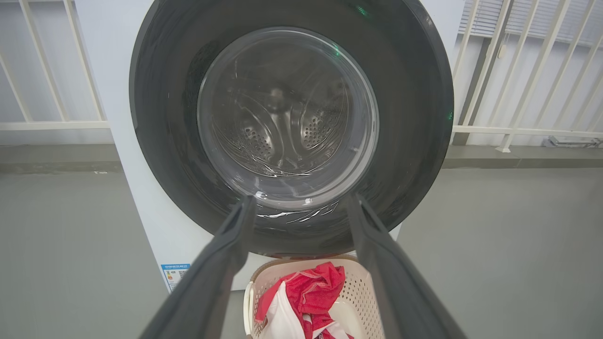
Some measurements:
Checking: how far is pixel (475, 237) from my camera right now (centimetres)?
About 102.1cm
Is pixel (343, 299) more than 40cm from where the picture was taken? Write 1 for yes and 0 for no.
1
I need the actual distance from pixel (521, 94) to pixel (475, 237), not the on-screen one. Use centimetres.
About 110.2cm
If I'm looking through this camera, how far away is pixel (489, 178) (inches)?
About 59.9in
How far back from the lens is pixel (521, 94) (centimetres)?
About 141.6cm
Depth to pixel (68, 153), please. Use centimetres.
About 105.6cm
